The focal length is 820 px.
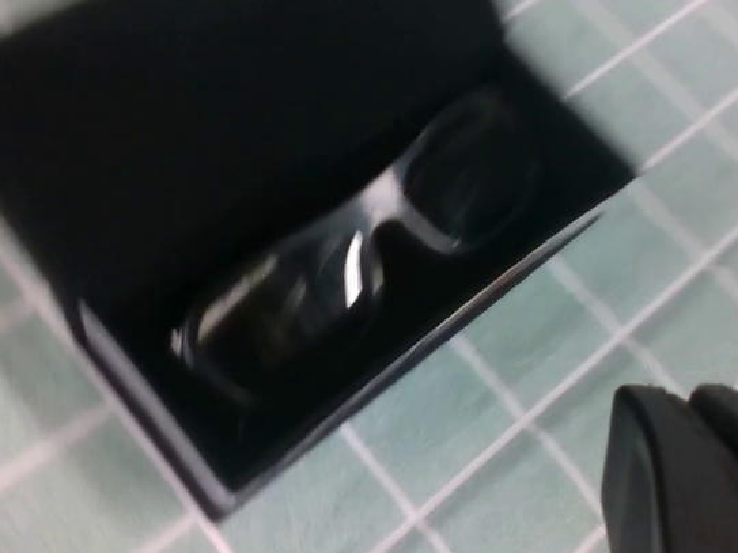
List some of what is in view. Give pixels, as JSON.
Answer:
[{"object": "black thick-framed glasses", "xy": [364, 257]}]

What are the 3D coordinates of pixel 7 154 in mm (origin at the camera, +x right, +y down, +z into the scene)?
(-83, -28, 190)

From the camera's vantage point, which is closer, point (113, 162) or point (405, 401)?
point (113, 162)

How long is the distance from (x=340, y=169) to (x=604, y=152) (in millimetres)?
84

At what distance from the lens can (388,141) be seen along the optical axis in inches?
9.44

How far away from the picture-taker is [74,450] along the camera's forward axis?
0.23 meters

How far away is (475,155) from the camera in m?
0.24

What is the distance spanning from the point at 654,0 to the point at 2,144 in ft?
0.87

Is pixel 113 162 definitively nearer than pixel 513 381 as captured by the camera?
Yes

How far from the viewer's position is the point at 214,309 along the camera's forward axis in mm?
211

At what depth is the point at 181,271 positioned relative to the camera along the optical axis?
21.3 cm

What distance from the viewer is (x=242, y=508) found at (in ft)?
0.76

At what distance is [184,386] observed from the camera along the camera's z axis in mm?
203

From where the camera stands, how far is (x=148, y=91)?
0.21 meters

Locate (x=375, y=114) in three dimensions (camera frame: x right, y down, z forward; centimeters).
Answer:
(0.2, -4.7, 23.7)

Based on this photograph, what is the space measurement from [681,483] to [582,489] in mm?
179

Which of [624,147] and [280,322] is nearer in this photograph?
[280,322]

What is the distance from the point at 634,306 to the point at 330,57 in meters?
0.13
